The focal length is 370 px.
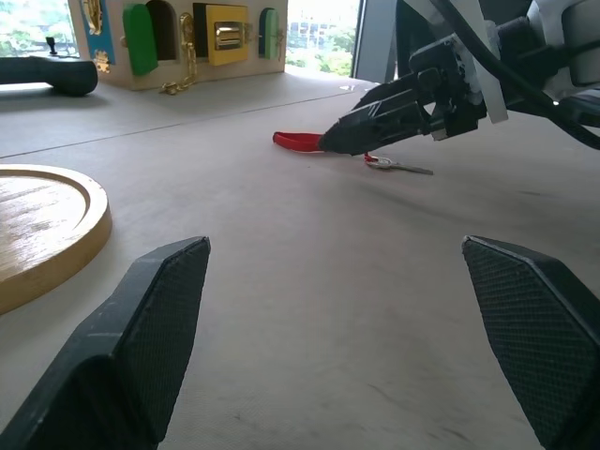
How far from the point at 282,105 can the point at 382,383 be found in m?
0.36

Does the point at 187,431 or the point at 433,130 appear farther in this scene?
the point at 433,130

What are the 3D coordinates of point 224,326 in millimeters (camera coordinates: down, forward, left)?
(34, 127, 26)

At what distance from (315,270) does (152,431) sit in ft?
0.33

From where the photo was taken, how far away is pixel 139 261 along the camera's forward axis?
7.6 centimetres

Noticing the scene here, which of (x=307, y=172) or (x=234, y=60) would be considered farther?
(x=234, y=60)

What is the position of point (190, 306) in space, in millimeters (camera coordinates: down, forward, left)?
(19, 90, 26)

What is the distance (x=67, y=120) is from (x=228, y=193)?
200mm

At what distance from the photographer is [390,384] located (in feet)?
0.37

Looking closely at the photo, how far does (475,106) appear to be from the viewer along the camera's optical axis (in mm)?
214

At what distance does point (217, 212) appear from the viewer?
19.5 centimetres

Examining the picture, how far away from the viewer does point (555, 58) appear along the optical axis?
0.638 feet

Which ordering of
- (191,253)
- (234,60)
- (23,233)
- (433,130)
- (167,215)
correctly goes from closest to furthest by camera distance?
(191,253) < (23,233) < (167,215) < (433,130) < (234,60)

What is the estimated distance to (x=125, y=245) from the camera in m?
0.16

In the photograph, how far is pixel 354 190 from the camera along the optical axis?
0.23 metres

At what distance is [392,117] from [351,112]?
1.33 inches

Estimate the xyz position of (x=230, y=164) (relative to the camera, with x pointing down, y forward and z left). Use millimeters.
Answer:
(-42, 256, 48)

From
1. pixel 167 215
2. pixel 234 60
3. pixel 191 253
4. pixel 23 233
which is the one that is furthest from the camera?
pixel 234 60

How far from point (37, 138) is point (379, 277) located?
267 millimetres

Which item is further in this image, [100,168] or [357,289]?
[100,168]

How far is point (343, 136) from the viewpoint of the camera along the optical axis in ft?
0.85

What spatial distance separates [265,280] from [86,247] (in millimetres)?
75

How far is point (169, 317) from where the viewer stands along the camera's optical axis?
0.07 meters
